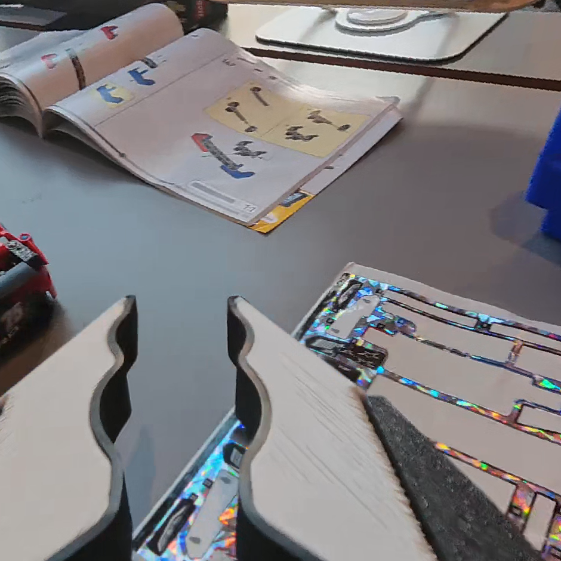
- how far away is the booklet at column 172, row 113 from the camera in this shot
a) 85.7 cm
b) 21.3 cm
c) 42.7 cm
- c
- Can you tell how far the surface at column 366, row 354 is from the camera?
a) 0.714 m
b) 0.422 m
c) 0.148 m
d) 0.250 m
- d
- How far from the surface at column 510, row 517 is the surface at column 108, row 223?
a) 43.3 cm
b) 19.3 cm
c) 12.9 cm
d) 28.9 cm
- d
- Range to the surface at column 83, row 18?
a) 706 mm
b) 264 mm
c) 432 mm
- a
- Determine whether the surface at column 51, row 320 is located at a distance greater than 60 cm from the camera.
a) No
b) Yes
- a
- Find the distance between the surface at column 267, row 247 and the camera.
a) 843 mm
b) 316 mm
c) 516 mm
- b
